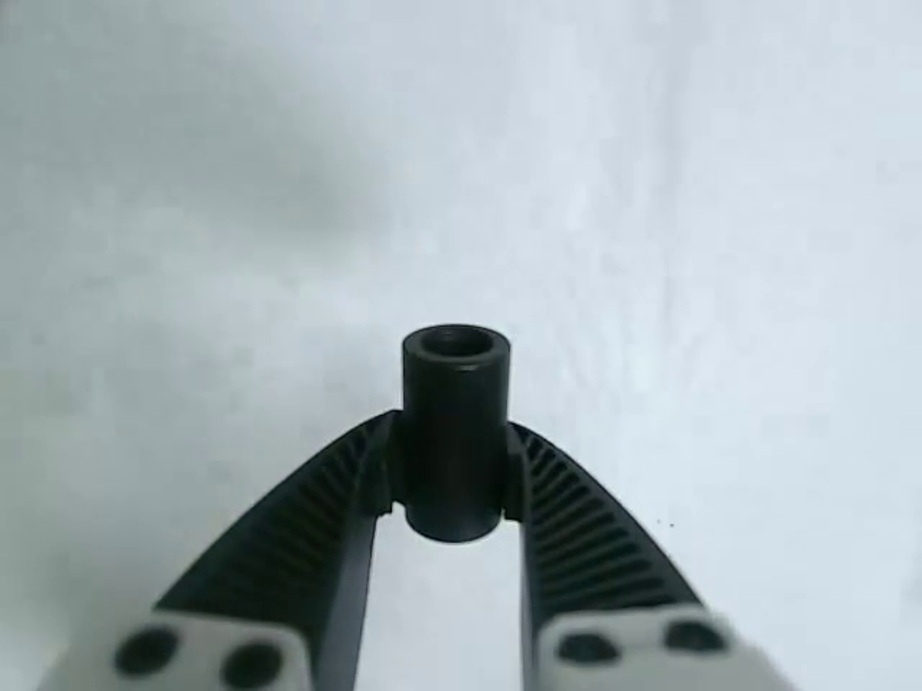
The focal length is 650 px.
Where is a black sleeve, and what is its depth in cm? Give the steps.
Location: (454, 416)
Opposite edges: (455, 324), (455, 542)
Size in pixels = 542 - 324 = 218 px
Real size: about 4.2 cm
Depth = focal length * real size / size in pixels = 650 * 4.2 / 218 = 12.5 cm
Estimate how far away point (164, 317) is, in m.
0.185
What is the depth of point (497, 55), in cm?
15.2
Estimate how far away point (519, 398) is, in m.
0.191
